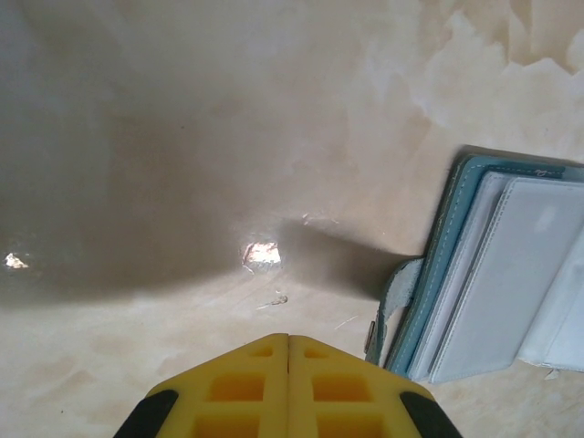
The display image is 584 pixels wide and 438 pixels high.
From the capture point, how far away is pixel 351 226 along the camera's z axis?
0.121m

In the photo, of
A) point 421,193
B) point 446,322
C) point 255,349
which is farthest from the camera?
point 446,322

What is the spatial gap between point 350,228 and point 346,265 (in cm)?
1.4

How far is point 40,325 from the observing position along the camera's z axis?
0.313ft

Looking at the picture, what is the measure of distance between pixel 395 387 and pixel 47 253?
0.086 meters

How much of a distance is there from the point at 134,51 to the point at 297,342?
76 millimetres

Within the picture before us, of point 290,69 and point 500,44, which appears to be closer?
point 290,69

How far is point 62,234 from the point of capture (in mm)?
88

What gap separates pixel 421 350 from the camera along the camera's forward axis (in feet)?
0.496

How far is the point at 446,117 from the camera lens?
117 mm

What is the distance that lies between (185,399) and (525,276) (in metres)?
0.149

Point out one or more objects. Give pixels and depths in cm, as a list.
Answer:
- card holder [474,274]: 13.8 cm

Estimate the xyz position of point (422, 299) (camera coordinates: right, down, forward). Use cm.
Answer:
(5.3, 3.0, 14.0)

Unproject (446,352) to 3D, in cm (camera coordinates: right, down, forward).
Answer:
(6.9, 5.6, 15.3)

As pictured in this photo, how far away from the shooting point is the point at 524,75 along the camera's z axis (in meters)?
0.122

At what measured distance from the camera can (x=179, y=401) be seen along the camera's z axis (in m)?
0.061

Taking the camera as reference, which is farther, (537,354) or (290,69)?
(537,354)

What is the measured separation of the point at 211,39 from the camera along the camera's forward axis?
3.29 inches
